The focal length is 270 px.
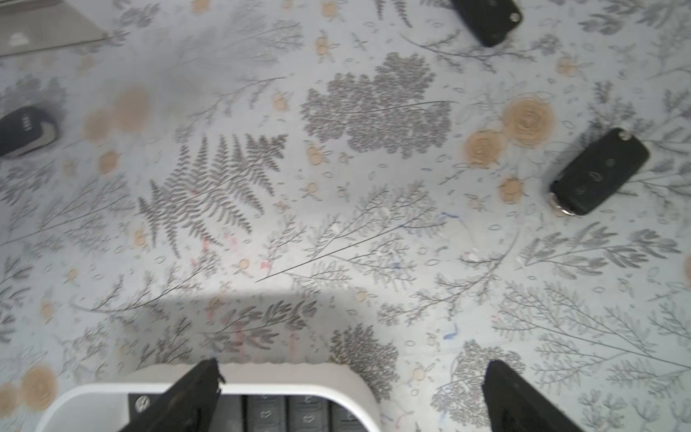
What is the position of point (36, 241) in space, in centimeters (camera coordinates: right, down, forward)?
(-31.3, 2.4, 28.3)

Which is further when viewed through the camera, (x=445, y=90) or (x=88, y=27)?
(x=88, y=27)

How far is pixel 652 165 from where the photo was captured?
8.13 inches

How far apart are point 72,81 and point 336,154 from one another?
295 millimetres

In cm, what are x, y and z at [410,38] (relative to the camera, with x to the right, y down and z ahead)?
(5.8, -14.7, 24.4)

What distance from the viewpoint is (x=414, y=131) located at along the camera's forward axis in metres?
0.24

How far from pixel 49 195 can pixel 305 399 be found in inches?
12.60

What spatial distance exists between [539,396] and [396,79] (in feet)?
0.76

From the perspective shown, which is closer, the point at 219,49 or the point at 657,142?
the point at 657,142

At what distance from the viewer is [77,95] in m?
0.29

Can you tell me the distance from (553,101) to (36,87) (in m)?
0.51

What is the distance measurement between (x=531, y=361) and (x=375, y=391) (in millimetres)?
122

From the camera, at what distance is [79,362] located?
263 millimetres

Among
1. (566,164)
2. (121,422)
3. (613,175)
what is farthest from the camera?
(121,422)

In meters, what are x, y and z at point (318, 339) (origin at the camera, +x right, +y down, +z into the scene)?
(-0.023, 0.097, 0.231)

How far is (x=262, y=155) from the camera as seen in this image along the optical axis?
0.26 metres

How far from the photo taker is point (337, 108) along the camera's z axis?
248 mm

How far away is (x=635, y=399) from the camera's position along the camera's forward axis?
0.19 m

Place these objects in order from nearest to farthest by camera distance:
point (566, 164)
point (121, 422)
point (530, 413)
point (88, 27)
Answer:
point (530, 413) < point (566, 164) < point (121, 422) < point (88, 27)

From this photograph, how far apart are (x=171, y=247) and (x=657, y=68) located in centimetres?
43.3

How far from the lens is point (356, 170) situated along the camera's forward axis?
24.0cm

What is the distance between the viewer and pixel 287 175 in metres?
0.25

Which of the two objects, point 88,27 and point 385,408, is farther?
point 88,27
